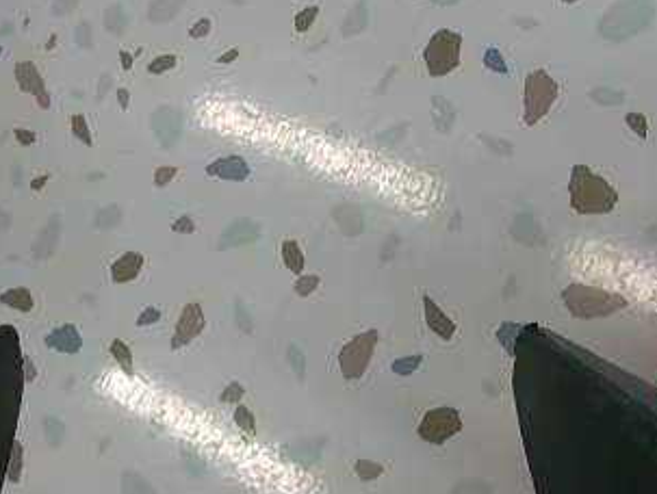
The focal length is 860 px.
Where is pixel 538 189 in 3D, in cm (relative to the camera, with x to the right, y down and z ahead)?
(7.5, -2.0, 31.0)

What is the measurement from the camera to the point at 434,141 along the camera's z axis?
1.068 feet

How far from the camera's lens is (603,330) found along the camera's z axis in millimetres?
295

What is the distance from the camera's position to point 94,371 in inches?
13.91

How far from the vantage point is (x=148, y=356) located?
0.35 meters

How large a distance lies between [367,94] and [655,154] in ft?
0.35

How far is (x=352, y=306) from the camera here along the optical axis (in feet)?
1.06

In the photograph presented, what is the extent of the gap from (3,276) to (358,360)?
171mm

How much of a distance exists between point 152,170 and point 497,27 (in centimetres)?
15.2

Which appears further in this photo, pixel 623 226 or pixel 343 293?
pixel 343 293

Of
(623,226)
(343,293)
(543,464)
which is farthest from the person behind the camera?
(343,293)

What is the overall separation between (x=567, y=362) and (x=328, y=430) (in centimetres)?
20.1

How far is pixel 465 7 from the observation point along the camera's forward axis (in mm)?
331

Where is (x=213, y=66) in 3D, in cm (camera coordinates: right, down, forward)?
(-4.9, -7.7, 36.2)

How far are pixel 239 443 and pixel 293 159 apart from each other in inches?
4.47

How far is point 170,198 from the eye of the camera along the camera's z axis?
35.7 centimetres

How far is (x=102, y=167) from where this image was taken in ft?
1.22

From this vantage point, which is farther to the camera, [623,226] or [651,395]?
[623,226]

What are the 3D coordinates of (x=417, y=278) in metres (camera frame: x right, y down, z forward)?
(0.032, 0.012, 0.318)

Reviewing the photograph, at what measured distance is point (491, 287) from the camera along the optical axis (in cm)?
30.9

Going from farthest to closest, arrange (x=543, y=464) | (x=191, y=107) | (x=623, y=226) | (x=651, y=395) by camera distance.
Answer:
1. (x=191, y=107)
2. (x=623, y=226)
3. (x=543, y=464)
4. (x=651, y=395)

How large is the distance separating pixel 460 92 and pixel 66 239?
18.0cm

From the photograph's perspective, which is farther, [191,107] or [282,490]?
[191,107]
